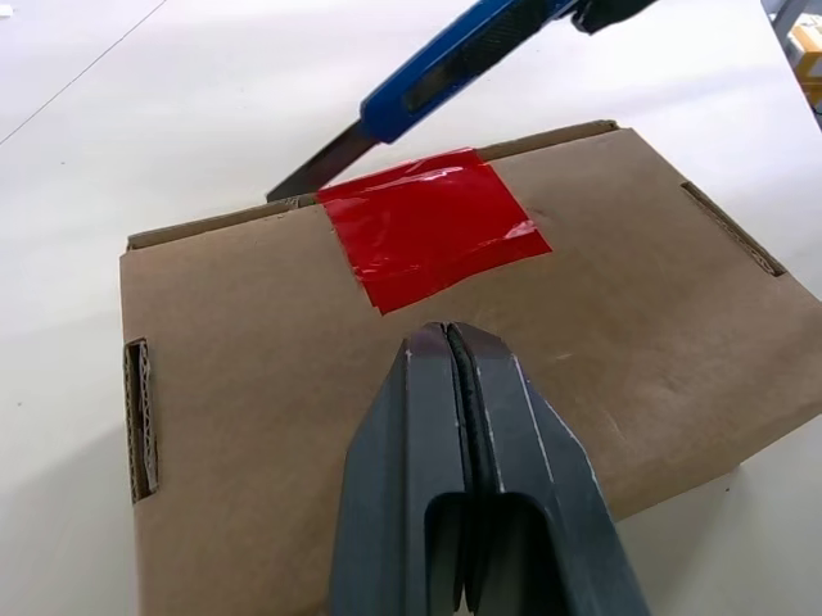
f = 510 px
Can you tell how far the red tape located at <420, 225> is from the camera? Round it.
roughly 13 cm
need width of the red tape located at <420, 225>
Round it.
roughly 5 cm
